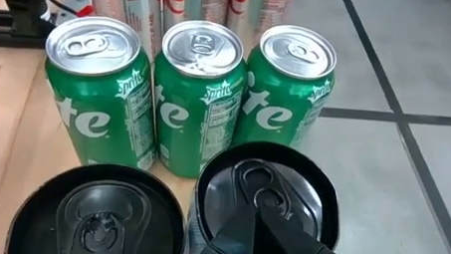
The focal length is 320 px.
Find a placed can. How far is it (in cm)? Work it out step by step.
Position in the image: (195, 5)
Edge pixels: (163, 11), (226, 11)
Apparent span = 226 - 163 = 63 px
Physical span ≈ 6.1 cm
Distance = focal length · physical span / apparent span = 320 · 6.1 / 63 = 31.0 cm
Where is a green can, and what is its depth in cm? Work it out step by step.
Position in the image: (98, 64)
Edge pixels: (55, 97), (150, 91)
Apparent span = √((150 - 55)² + (97 - 91)²) = 95 px
Physical span ≈ 5.8 cm
Distance = focal length · physical span / apparent span = 320 · 5.8 / 95 = 19.5 cm
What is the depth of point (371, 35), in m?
2.185
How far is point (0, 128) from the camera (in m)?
0.459
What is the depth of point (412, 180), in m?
1.574
